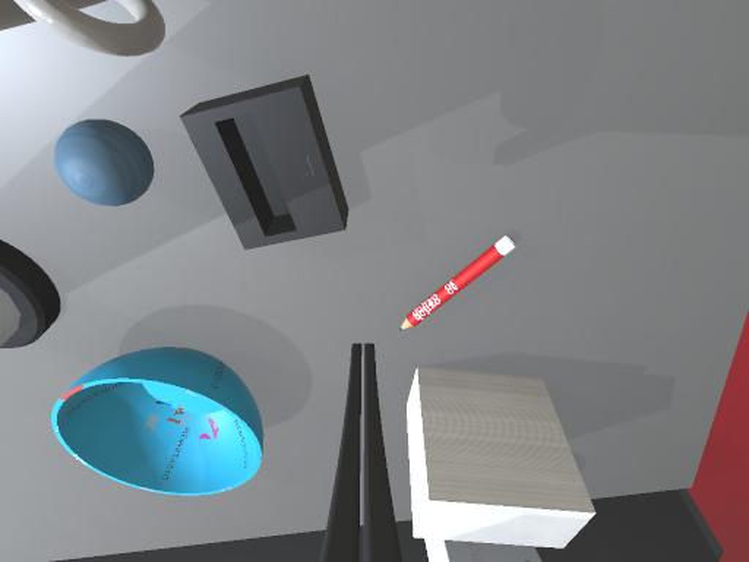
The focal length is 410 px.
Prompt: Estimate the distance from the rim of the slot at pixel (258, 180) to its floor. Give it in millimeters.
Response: 24

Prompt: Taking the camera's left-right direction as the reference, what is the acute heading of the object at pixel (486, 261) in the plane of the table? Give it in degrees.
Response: 49

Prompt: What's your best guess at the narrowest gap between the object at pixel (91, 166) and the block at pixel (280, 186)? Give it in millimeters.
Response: 29

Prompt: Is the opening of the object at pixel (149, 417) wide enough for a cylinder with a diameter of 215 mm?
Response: No

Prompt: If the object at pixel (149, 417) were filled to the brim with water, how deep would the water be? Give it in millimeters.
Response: 56

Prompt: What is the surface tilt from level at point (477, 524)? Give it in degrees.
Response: 0

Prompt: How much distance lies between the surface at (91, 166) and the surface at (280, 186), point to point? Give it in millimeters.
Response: 86

